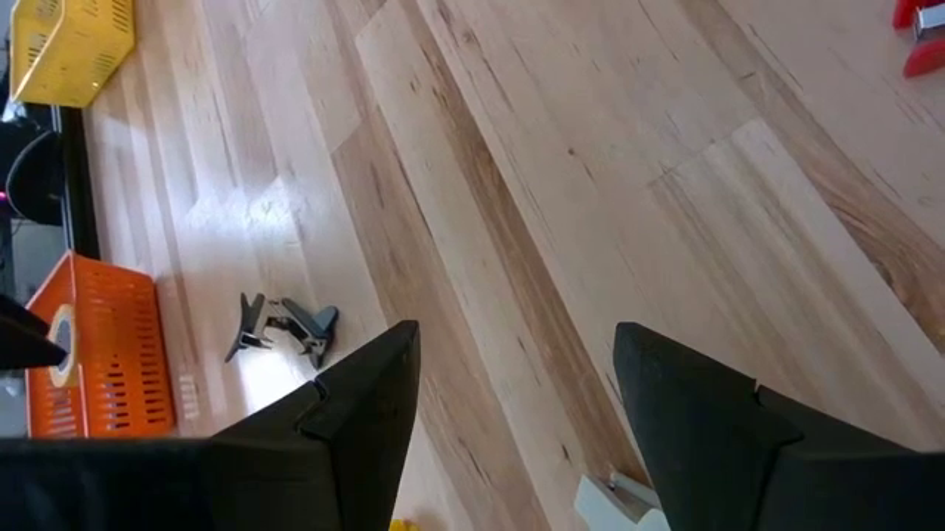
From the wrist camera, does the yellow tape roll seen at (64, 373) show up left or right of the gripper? left
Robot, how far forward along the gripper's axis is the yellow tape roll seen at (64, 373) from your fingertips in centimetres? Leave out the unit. 20.1
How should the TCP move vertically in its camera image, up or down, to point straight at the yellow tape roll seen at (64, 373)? down
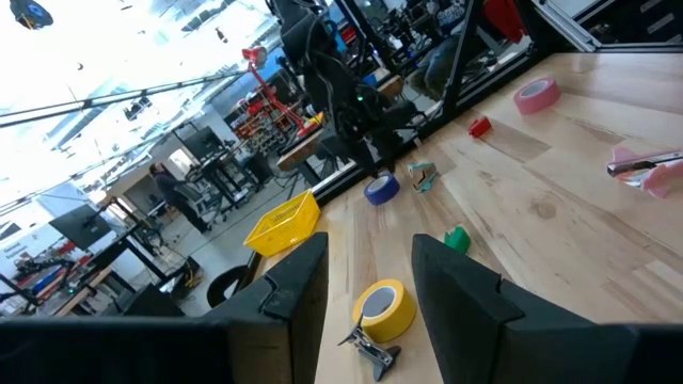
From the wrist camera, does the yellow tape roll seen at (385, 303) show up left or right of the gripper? right
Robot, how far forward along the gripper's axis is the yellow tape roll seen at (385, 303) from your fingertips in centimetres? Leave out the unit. 19.5
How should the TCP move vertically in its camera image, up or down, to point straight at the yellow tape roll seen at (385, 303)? down
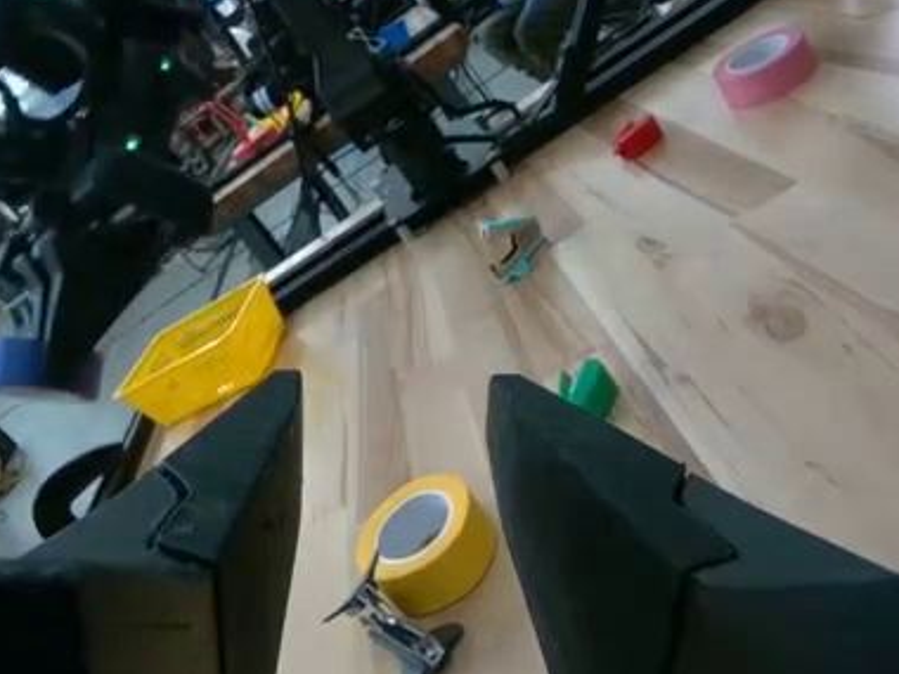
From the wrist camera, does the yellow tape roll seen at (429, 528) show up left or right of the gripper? right
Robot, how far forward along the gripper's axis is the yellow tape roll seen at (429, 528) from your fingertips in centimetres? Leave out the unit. 19.5
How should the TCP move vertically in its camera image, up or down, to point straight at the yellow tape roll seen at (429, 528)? down
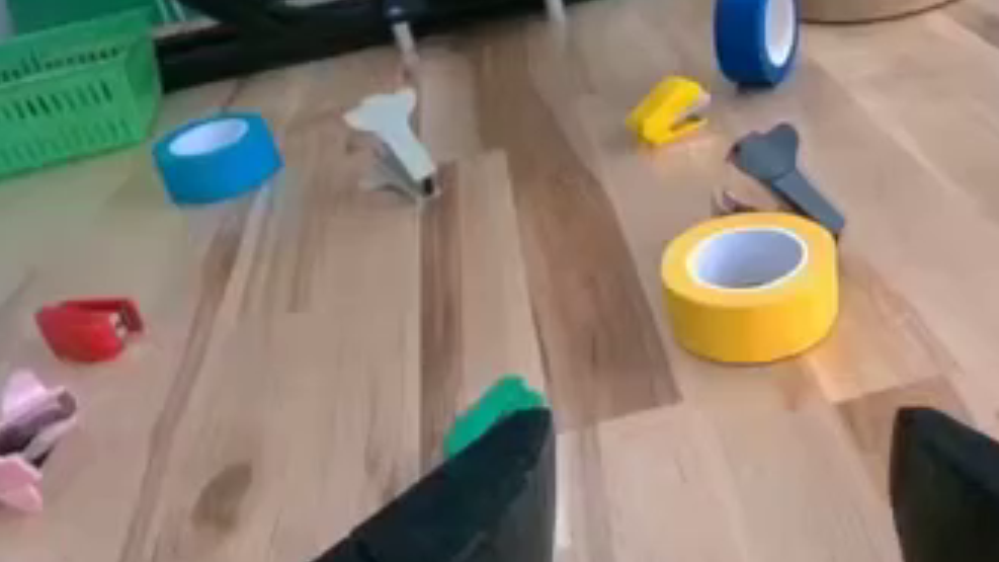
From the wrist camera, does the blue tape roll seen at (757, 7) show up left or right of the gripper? right
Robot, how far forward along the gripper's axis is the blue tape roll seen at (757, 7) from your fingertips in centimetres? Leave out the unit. 41.3
